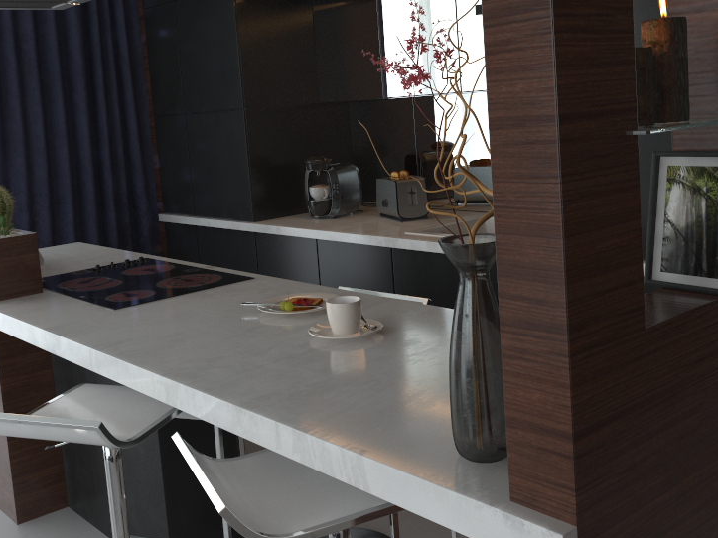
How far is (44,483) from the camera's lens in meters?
3.03

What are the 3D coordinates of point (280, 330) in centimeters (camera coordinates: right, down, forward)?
(-20, 15, 223)

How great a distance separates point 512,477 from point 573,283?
0.97 ft

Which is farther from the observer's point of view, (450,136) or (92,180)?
(92,180)

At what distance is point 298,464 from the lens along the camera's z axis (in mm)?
1721

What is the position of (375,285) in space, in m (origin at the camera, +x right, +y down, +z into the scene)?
(0.07, 0.07, 3.72)

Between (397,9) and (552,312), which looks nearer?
(552,312)

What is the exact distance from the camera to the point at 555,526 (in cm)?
116

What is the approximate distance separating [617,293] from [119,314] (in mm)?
1720

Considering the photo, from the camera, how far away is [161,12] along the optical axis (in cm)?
467

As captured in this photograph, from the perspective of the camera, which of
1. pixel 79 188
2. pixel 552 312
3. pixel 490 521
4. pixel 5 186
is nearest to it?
pixel 552 312

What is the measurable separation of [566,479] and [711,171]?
0.56 m

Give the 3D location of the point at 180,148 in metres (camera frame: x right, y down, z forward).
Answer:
(-0.98, -0.66, 4.76)

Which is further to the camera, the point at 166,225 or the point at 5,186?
the point at 166,225

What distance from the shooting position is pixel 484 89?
146 inches

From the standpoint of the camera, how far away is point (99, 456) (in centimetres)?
280

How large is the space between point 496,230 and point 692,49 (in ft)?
1.66

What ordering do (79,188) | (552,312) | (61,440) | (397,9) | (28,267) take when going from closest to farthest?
(552,312) → (61,440) → (28,267) → (397,9) → (79,188)

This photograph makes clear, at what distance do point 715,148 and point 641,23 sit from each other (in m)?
0.27

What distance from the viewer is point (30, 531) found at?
2.93 metres

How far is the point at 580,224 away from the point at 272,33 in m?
3.46

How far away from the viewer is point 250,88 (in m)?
4.25

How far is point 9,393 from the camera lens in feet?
9.57
